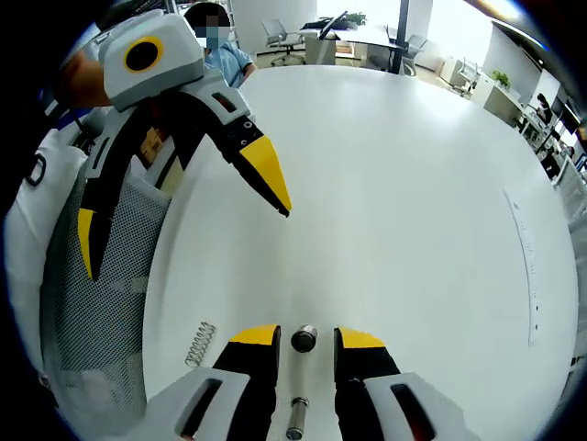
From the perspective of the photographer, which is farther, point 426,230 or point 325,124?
point 325,124

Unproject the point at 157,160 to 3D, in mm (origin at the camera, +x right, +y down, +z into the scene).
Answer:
(-1198, -621, 1208)

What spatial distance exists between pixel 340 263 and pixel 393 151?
0.608ft

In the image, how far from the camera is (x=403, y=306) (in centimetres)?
16.1

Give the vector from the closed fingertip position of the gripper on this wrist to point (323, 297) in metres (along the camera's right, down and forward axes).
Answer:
(0.016, -0.005, 0.046)

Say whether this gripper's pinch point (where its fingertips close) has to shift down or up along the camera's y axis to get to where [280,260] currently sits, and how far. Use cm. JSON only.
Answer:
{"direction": "up", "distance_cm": 3.7}

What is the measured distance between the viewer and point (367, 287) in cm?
17.2

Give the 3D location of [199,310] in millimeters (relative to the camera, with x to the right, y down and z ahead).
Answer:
(-104, 78, 170)

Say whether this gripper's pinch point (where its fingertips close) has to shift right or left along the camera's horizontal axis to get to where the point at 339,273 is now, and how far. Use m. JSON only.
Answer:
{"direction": "right", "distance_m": 0.032}

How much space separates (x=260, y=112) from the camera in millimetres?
299

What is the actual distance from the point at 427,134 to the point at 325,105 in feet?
0.639

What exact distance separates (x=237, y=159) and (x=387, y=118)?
303mm

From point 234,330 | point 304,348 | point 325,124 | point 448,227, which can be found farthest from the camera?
point 325,124

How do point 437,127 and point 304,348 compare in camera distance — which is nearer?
point 304,348

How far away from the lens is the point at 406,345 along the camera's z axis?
5.70 inches

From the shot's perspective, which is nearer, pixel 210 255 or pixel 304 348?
pixel 304 348

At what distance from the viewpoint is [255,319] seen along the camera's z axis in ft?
0.545

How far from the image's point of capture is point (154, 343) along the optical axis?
0.501 feet

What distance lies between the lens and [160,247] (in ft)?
0.660

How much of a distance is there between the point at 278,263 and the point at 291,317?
5.3cm

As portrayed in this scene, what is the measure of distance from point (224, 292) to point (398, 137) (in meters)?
0.323

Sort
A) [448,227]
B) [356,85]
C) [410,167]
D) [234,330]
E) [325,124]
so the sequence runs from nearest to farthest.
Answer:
[234,330] < [448,227] < [410,167] < [325,124] < [356,85]

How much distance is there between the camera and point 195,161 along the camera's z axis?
257 mm

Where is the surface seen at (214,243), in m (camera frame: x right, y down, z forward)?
(-0.096, 0.010, 0.199)

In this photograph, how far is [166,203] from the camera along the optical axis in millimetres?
234

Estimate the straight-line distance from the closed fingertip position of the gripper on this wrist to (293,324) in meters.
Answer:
0.043

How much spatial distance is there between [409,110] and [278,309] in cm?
42.0
